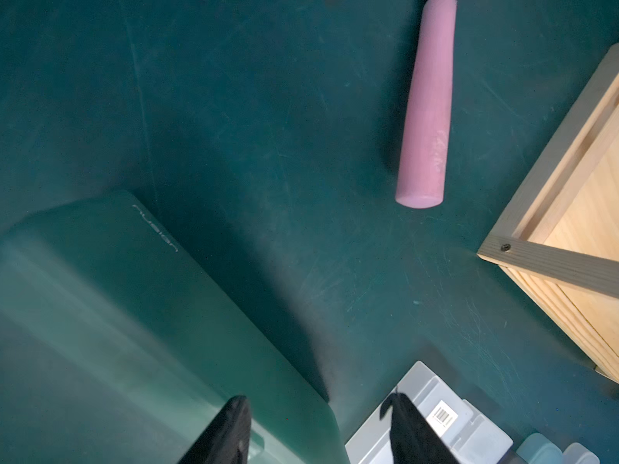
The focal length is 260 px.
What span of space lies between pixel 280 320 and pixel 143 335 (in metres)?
0.093

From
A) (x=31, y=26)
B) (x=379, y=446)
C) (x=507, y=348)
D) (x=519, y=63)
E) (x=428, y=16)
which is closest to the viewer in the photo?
(x=31, y=26)

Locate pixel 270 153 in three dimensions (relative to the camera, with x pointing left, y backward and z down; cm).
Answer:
(2.1, -14.3, -3.9)

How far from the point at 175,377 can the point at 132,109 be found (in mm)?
109

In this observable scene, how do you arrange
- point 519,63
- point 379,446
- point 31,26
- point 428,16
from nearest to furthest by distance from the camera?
point 31,26 < point 428,16 < point 519,63 < point 379,446

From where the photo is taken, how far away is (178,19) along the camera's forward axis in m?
0.120

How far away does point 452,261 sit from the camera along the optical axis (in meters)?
0.197

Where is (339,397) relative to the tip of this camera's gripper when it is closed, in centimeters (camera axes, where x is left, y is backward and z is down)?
(-1.9, -10.5, 6.7)

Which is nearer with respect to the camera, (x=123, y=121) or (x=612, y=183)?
(x=123, y=121)

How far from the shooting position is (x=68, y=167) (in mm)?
122

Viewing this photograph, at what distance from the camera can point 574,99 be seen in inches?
7.52

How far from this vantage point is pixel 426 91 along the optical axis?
0.442 ft

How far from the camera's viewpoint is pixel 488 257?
0.190 metres

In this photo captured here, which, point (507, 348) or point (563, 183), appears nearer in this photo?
point (563, 183)

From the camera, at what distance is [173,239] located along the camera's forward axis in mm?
139

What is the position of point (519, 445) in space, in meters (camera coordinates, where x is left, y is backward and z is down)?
(-0.262, -0.299, 0.248)

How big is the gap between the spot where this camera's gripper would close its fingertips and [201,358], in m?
0.048

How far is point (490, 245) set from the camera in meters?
0.192

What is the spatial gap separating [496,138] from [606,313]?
0.707ft

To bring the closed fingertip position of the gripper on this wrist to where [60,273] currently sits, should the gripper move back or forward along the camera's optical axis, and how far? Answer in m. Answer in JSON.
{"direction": "back", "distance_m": 0.018}

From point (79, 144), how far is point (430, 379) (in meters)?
0.254

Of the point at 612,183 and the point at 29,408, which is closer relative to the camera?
the point at 29,408

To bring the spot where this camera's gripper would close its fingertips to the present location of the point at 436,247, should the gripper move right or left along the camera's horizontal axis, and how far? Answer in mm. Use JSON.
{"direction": "right", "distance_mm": 91}

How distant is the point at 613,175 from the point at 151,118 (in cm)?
31.1

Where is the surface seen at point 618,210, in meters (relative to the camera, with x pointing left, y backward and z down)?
(-0.253, -0.201, -0.017)

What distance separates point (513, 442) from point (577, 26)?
39.6cm

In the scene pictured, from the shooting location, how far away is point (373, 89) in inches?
5.89
